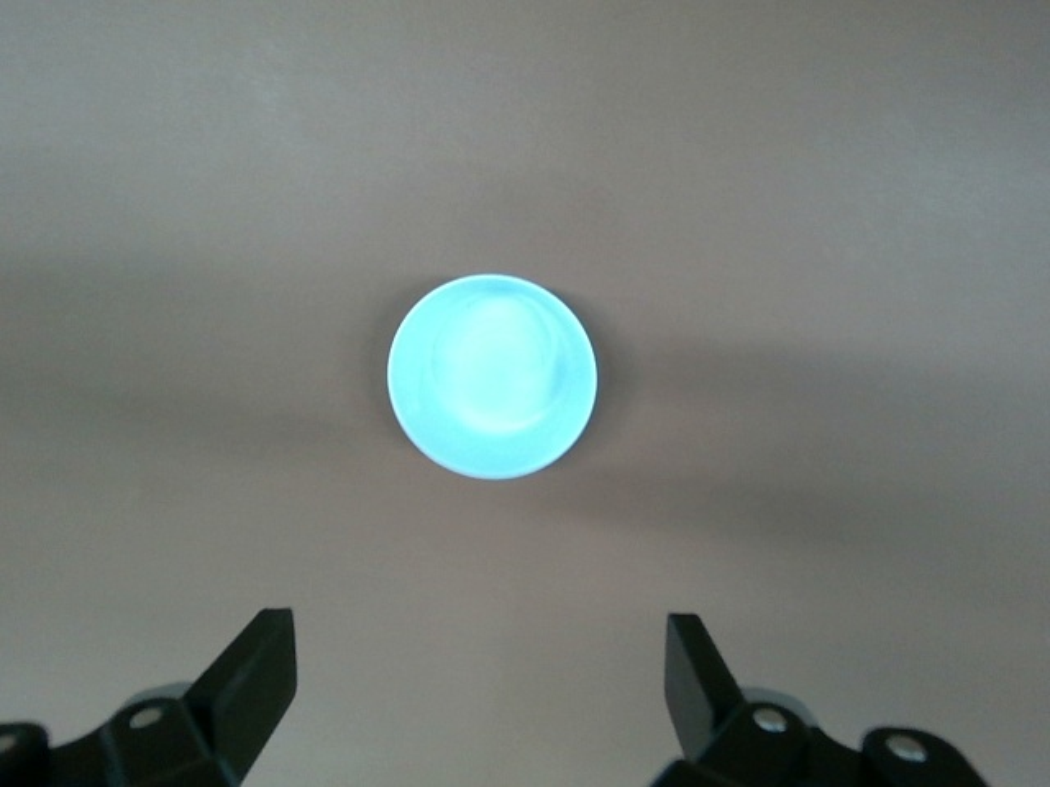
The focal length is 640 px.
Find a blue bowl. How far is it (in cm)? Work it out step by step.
Location: (489, 369)
Opposite edges: (388, 376), (596, 376)
Apparent size = 596 - 388 = 208 px
True size: about 12.2 cm
Distance from the camera = focal length * true size / apparent size = 640 * 12.2 / 208 = 37.5 cm
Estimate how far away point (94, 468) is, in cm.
43.4
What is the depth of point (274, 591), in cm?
45.1
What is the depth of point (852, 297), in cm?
38.1
